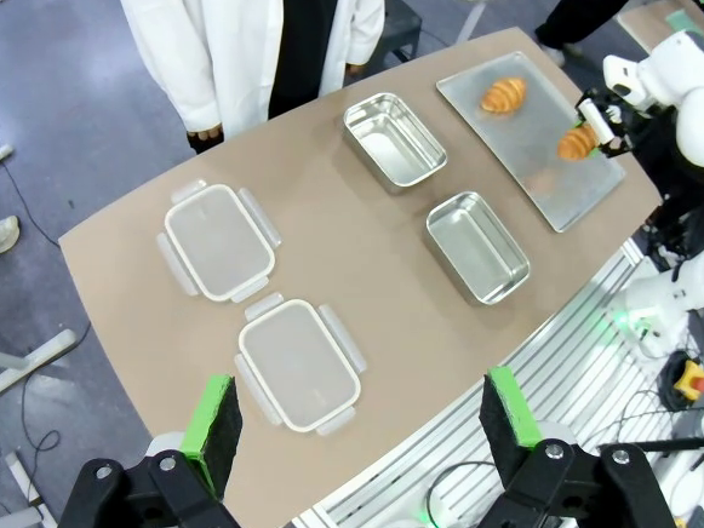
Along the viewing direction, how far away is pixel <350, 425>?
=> Looking through the camera, pixel <350, 425> is about 25.1 inches away.
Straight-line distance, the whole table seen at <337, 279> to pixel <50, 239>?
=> The 3D distance between the whole table seen at <337, 279> and pixel <50, 239> comes to 54.6 inches.
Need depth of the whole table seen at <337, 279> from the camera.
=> The distance from the camera to the whole table seen at <337, 279> is 28.0 inches.
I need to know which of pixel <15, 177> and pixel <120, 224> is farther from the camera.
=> Of pixel <15, 177> and pixel <120, 224>, the one sitting further away is pixel <15, 177>.
